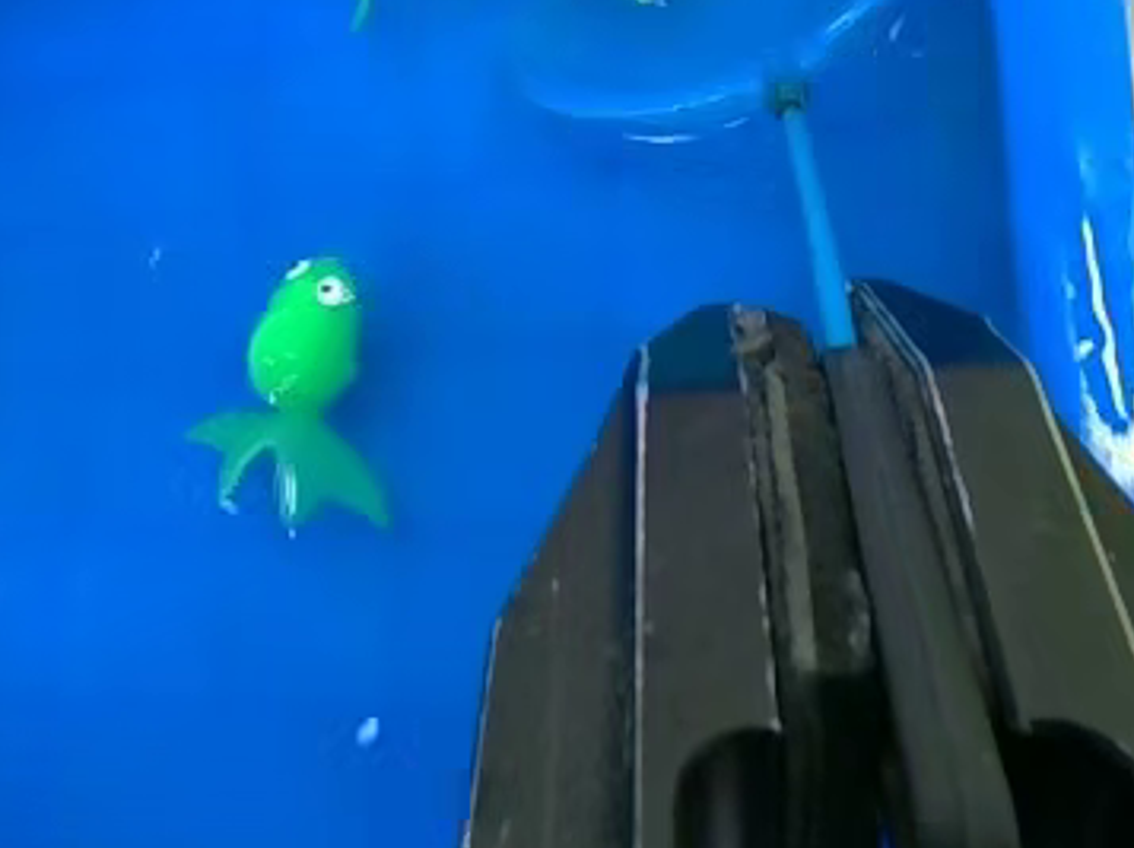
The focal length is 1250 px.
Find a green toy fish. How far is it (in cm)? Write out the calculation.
Pixel: (303, 341)
Edge pixels: (266, 308), (297, 525)
Apparent size = sqrt((297 - 266)^2 + (525 - 308)^2) = 219 px
Real size ≈ 3.2 cm
Depth = focal length * real size / apparent size = 1250 * 3.2 / 219 = 18.3 cm
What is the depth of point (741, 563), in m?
0.06
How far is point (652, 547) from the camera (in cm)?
6.4
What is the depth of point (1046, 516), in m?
0.06
